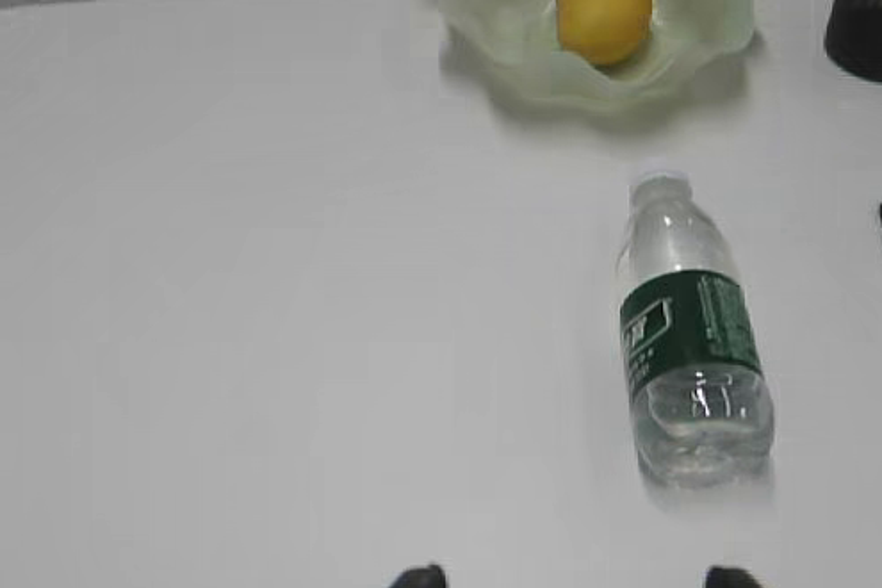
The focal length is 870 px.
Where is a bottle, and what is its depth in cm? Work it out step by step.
Position in the image: (697, 387)
Edges: (622, 336), (747, 318)
Apparent size = √((747 − 622)² + (336 − 318)²) = 126 px
Real size ≈ 5.5 cm
Depth = focal length × real size ÷ apparent size = 870 × 5.5 ÷ 126 = 38.0 cm
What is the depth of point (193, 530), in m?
0.380
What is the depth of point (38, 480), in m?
0.394
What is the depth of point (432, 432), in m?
0.410
